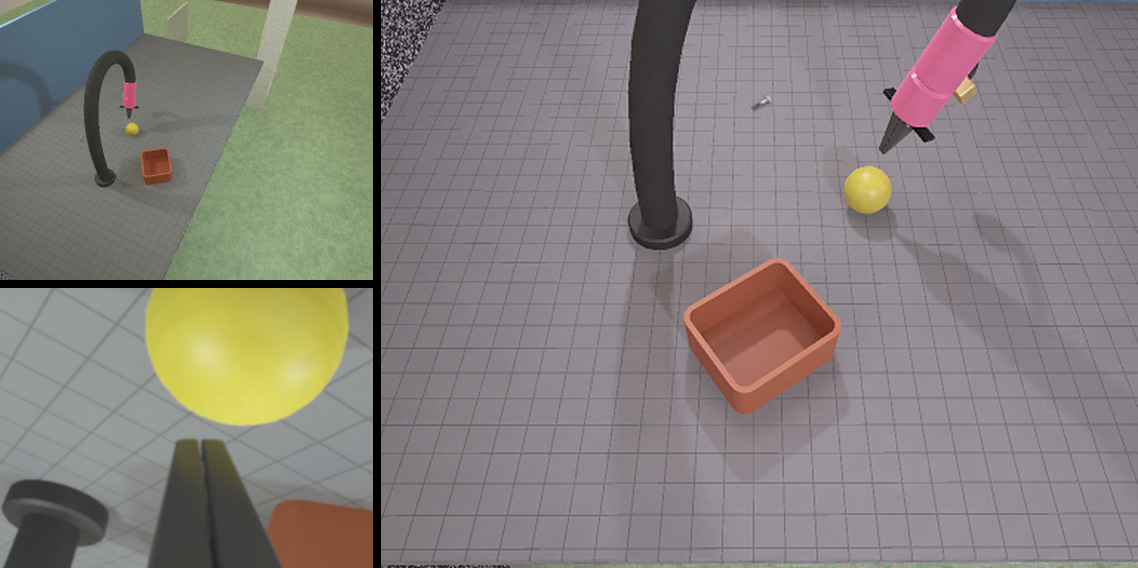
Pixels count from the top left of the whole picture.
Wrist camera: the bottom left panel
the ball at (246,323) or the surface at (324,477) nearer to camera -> the ball at (246,323)
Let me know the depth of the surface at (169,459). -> 31.1 centimetres
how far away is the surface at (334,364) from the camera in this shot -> 14.6 centimetres
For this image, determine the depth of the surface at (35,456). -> 34.1 centimetres
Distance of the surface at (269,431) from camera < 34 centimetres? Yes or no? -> yes
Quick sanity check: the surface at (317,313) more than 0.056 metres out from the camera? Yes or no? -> yes
